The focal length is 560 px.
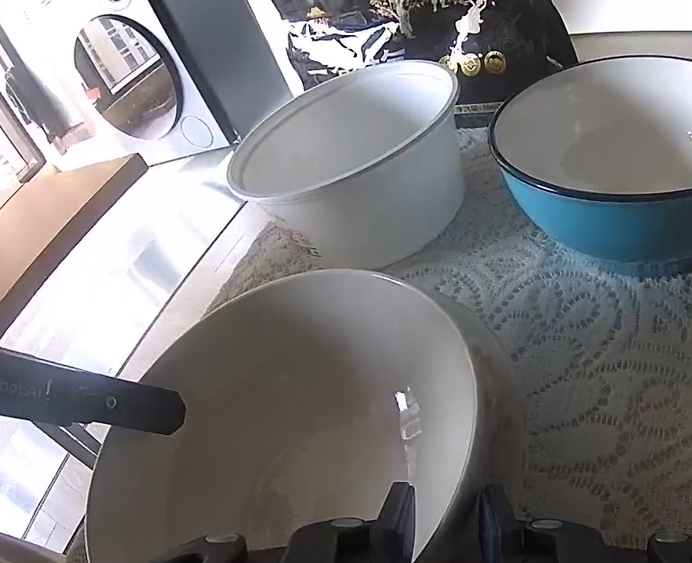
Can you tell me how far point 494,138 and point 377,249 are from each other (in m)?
0.10

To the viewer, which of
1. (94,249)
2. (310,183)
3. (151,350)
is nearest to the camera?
(310,183)

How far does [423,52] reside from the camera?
0.40 m

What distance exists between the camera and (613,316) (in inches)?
9.67

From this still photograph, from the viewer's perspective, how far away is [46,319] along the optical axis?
1657 mm

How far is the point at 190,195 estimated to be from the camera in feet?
5.69

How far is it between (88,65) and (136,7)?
0.42 meters

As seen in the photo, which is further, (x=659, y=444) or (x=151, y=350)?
(x=151, y=350)

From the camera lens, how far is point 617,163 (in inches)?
10.99

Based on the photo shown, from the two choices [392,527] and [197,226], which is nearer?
[392,527]

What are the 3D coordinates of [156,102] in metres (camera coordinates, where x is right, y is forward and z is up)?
(-0.672, 1.842, 0.627)

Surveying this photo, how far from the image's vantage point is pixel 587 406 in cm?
21.8

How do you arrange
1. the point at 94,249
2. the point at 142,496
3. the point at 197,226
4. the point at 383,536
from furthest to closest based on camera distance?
1. the point at 94,249
2. the point at 197,226
3. the point at 142,496
4. the point at 383,536

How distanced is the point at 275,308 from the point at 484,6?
0.28 meters

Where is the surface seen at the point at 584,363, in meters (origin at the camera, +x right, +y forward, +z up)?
(0.105, 0.234, -0.035)

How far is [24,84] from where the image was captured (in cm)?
221.5

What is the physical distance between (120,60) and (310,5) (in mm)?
1629

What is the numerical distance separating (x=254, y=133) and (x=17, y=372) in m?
0.25

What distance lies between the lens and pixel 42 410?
17.2cm

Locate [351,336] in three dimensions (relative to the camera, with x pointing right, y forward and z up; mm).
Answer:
(2, 202, -19)

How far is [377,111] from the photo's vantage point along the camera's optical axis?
383 millimetres

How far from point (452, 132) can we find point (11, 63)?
8.653ft

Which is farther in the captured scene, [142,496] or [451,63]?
[451,63]
